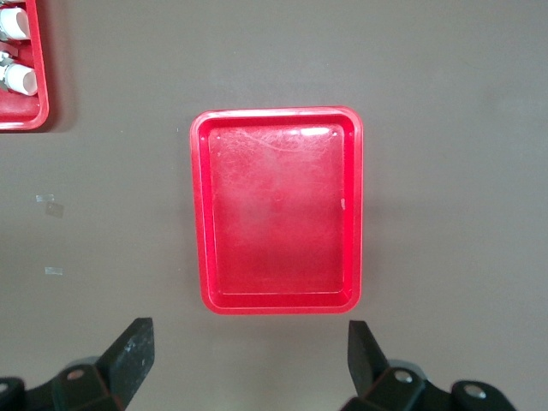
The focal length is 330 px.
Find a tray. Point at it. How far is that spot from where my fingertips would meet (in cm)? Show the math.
Where the fingertips would meet: pixel (254, 327), depth ≈ 16.4 cm
Tray: pixel (276, 171), depth ≈ 54.5 cm
Ahead = object depth - fingertip depth = 54.5 - 16.4 = 38.1 cm
Right of the fingertips ≈ 1.2 cm
Down from the fingertips ≈ -11.7 cm
Total distance = √(ahead² + right² + down²) = √(38.1² + 1.2² + (-11.7)²) = 39.9 cm
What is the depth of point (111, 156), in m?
0.55
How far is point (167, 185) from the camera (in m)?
0.56
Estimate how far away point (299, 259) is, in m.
0.57
